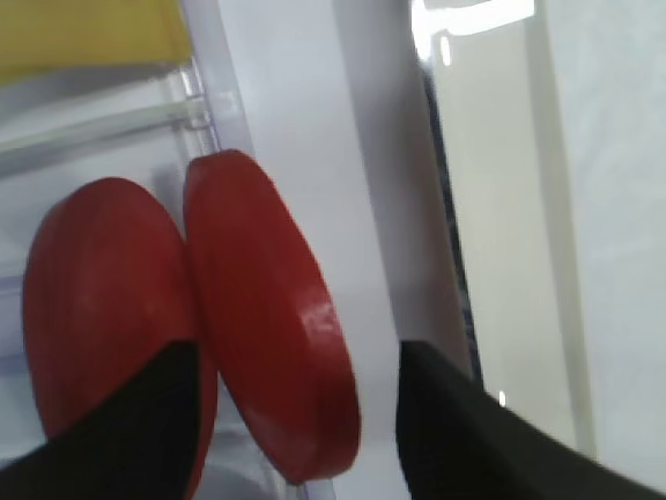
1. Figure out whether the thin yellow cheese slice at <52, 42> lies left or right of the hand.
Left.
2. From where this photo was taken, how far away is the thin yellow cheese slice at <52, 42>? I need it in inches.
Approx. 5 inches.
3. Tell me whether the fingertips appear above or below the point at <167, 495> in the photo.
Above.
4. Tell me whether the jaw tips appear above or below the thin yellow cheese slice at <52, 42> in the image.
Below.
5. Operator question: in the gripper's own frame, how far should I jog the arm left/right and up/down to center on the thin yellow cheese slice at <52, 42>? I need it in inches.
Left 2 inches, up 3 inches.
